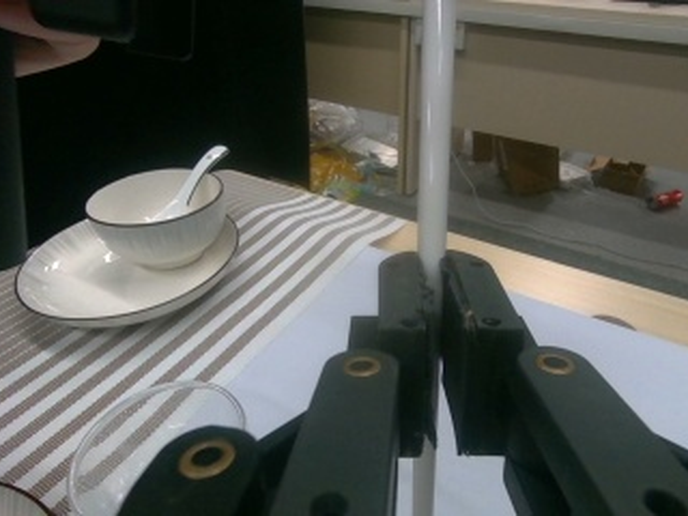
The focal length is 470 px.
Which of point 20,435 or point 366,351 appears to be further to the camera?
point 20,435

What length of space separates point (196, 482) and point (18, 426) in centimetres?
35.1

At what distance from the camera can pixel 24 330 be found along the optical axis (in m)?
0.407

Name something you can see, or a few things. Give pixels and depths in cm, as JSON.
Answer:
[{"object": "chopstick", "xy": [433, 130], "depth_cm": 9.5}]

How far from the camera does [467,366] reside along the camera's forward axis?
0.258ft

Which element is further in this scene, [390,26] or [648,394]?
[390,26]

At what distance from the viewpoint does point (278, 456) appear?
0.208 feet

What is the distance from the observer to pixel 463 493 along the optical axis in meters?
0.267

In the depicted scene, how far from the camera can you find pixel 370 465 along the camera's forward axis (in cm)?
5.2

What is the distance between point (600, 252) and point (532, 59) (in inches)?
27.96

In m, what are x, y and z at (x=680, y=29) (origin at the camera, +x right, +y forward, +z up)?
(0.891, 1.153, 0.609)

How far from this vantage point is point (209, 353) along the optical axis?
37.2cm

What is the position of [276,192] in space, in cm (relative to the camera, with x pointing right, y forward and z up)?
(-8.8, 62.8, 8.6)

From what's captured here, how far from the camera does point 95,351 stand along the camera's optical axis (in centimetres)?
38.1

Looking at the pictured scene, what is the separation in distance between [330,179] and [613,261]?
1.150 meters

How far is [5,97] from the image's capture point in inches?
6.39

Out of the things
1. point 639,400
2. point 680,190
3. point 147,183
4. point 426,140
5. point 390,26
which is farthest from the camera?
point 680,190

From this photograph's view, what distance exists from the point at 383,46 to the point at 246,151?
0.667m
